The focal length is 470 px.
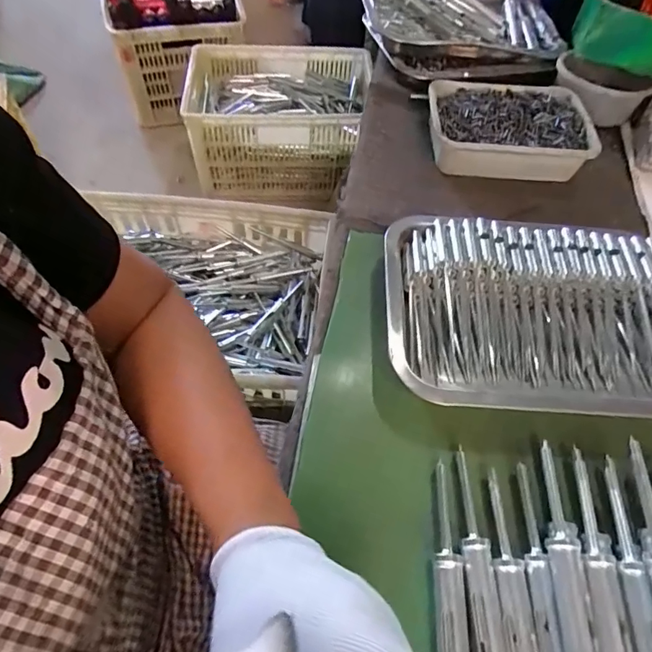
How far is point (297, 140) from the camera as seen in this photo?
1082 mm

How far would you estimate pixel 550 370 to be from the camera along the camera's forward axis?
38.0cm

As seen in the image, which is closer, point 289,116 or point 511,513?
point 511,513

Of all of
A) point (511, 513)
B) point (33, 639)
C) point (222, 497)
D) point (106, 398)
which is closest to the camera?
point (33, 639)

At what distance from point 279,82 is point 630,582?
4.011 ft

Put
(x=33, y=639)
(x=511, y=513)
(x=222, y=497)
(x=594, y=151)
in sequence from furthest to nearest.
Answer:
(x=594, y=151) > (x=511, y=513) > (x=222, y=497) > (x=33, y=639)

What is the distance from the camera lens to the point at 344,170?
1.156 meters

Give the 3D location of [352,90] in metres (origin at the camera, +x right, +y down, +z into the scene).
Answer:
(0.066, -0.595, 1.180)

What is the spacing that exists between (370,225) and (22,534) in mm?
367

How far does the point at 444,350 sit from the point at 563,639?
20.1 cm

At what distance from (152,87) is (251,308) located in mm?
825

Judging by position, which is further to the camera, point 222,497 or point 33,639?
point 222,497

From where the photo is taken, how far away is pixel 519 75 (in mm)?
574

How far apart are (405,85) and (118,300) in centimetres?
45.6

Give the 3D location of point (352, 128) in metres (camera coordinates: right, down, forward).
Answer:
(0.064, -0.465, 1.102)

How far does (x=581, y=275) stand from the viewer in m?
0.397

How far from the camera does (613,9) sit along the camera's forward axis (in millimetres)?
508

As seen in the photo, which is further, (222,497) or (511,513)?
(511,513)

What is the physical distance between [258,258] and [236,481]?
0.625 meters

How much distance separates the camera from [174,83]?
1.255 m

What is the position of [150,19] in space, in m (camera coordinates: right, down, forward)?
(-0.437, -0.765, 1.167)

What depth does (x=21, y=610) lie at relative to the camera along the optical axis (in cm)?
19.1

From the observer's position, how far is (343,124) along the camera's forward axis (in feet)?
3.481
